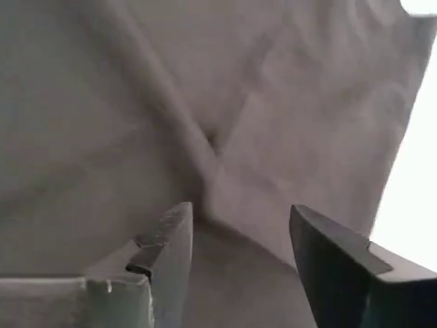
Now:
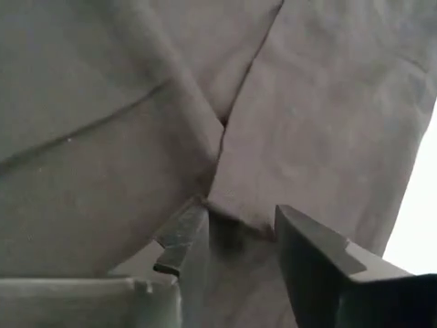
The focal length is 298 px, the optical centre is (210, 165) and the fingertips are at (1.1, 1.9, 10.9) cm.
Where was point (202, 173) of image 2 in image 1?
[198, 189]
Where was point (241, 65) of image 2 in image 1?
[232, 93]
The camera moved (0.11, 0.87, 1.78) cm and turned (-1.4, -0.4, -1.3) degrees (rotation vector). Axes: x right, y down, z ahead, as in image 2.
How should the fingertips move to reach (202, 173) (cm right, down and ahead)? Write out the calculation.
Match in image 1: (198, 189)
Lens distortion: small
With the camera's turn undone = (198, 189) rotated by (1.4, 0.4, 1.3) degrees = (200, 181)
Disparity in y = 181 − 173 = 8 px, too small to triangulate
Depth ≈ 13.4 cm
Right of the camera = (x − centre x) × depth / focal length = (202 − 210) × 13.4 / 298 = -0.4 cm
Down from the camera = (y − centre y) × depth / focal length = (173 − 165) × 13.4 / 298 = 0.4 cm
Offset = (right, down, depth) − fingertips = (-0.4, 0.4, 13.4) − (1.1, 1.9, 10.9) = (-1.5, -1.5, 2.5) cm
Would the fingertips close on that exact spot? no
